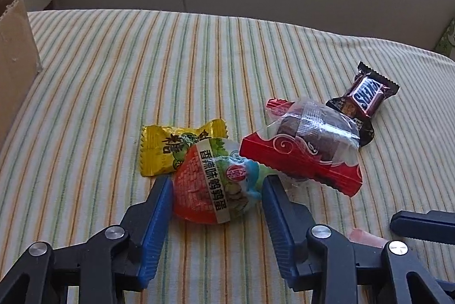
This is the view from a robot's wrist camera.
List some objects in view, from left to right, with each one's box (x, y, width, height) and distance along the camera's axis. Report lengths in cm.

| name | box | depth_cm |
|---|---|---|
| yellow candy packet | [140, 119, 88, 57] | 13.4 |
| red clear wrapped snack | [240, 99, 122, 98] | 10.6 |
| brown chocolate bar | [326, 62, 73, 85] | 17.4 |

